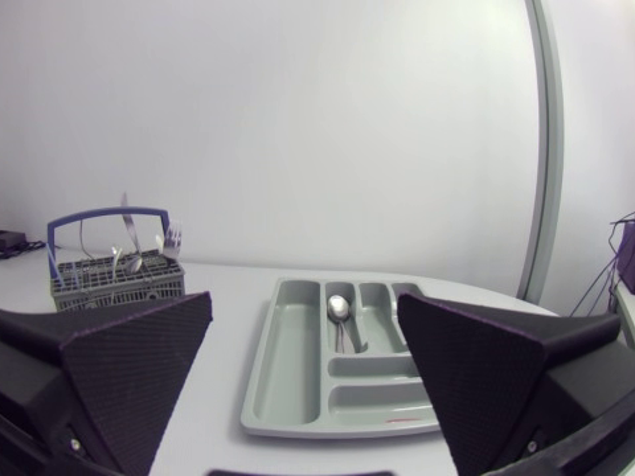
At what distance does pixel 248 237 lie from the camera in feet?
2.664

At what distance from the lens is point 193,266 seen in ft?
2.573

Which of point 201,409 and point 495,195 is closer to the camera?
point 201,409

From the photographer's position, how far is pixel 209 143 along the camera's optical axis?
746mm

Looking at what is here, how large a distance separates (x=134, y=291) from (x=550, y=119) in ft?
2.919

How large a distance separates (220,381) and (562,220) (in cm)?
111.2

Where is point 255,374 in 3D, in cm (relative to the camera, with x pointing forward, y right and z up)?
(32.9, -7.2, -16.5)

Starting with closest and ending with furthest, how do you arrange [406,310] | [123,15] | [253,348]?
[406,310], [253,348], [123,15]

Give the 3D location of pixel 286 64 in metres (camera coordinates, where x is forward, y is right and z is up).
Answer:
(0.696, -0.080, 0.458)

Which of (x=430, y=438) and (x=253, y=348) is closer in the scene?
(x=430, y=438)

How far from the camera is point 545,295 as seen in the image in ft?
2.825

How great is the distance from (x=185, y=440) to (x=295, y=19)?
0.919 meters

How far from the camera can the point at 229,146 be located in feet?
2.460

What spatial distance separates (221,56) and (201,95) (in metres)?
0.125

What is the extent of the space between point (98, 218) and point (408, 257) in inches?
38.44

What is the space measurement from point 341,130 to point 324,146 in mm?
62

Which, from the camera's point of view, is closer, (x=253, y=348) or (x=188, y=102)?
(x=253, y=348)

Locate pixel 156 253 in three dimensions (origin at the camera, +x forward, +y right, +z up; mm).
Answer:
(475, -281, -29)

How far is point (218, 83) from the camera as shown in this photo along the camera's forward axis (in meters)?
0.704

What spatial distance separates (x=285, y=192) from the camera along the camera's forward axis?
0.784m

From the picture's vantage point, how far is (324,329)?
423mm

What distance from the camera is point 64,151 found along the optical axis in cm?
72.8

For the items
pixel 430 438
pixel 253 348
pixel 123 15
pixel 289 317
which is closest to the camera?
pixel 430 438
